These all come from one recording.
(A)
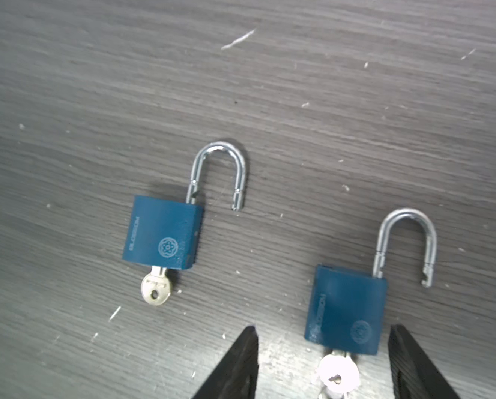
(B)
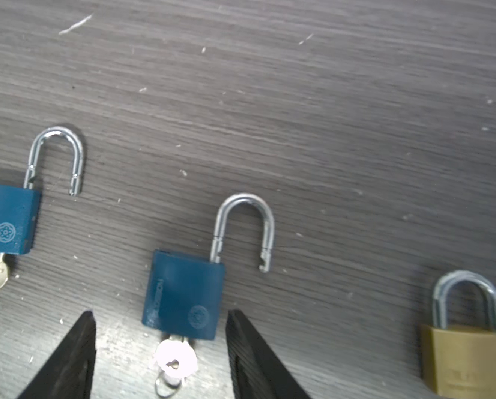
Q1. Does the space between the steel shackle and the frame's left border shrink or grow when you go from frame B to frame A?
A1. grow

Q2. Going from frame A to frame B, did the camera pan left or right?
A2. right

